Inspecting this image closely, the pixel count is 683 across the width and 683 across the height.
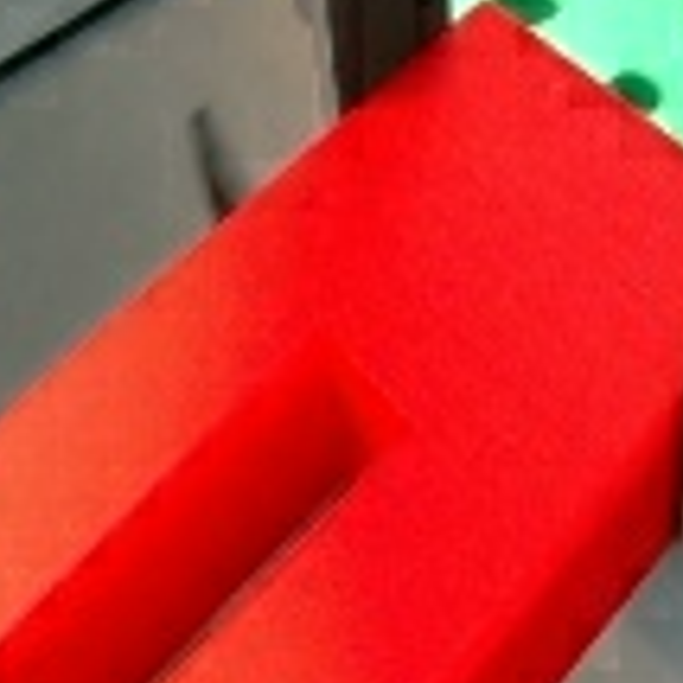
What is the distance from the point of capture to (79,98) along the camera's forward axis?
1.616 ft

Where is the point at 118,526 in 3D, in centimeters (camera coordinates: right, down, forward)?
(-2.8, 1.8, 12.9)

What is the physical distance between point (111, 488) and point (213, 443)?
1.3 cm

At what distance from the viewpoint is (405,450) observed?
0.127 metres

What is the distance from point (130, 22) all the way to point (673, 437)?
43.5 cm

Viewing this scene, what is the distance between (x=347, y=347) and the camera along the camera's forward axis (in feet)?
0.450

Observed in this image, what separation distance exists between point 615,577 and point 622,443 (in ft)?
0.053

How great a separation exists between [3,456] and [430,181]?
2.56 inches

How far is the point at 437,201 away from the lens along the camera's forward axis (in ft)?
0.484

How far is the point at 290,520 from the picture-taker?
0.478 ft

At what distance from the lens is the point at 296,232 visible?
150 mm

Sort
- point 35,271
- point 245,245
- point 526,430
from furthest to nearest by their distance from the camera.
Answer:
point 35,271 → point 245,245 → point 526,430

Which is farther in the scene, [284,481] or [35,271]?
[35,271]

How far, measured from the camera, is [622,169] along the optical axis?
14.4 cm

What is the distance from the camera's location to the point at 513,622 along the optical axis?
0.114 metres

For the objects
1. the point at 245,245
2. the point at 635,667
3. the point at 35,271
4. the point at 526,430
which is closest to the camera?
the point at 526,430

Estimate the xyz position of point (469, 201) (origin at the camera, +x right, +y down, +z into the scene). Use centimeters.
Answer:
(1.9, -1.5, 14.6)

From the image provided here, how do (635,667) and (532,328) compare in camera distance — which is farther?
(635,667)

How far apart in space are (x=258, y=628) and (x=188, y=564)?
2.3 cm

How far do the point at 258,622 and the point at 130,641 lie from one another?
26 mm

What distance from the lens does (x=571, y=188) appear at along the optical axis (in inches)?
5.69

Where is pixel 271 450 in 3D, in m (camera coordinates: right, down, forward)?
(-0.009, 0.011, 0.141)
